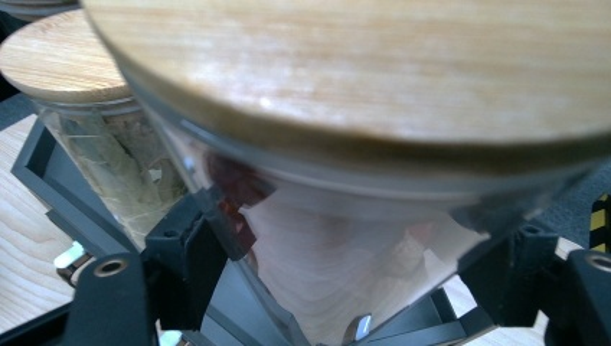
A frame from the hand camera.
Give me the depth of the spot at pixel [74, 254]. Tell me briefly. Around 0.239 m.
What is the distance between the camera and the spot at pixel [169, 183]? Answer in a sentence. That's 0.152 m.
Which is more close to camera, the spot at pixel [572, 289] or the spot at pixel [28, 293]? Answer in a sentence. The closer one is the spot at pixel [572, 289].
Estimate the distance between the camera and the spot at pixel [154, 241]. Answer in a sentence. The spot at pixel [154, 241] sits about 0.069 m away.
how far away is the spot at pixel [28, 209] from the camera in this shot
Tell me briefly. Depth: 0.388 m.
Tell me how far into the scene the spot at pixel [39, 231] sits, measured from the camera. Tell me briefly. Depth: 0.372 m.
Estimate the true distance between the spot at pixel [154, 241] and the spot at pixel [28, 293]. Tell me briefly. Looks like 0.383 m.
